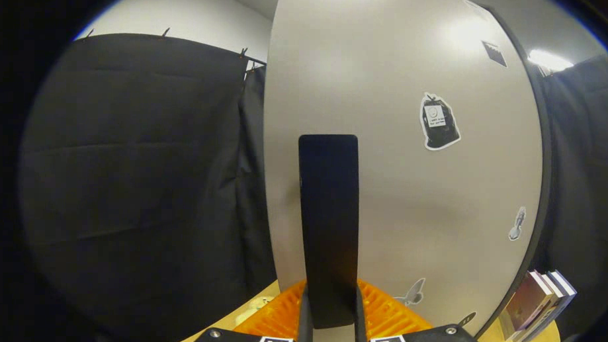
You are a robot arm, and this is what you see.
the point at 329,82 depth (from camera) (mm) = 145
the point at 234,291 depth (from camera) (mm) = 1071
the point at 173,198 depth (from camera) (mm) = 956
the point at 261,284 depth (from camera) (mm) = 1052
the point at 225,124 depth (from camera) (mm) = 1242
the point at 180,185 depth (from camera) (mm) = 999
